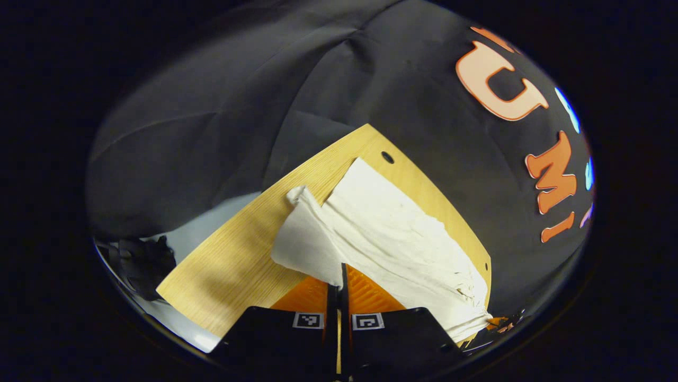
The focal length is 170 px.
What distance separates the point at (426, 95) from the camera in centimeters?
40.0 cm
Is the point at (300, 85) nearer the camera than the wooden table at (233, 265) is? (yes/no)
no
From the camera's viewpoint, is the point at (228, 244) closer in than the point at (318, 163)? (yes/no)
yes
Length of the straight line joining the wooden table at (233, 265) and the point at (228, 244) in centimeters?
2.9 cm
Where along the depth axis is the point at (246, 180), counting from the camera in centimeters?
64.2 cm
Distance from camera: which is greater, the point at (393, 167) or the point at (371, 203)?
the point at (393, 167)
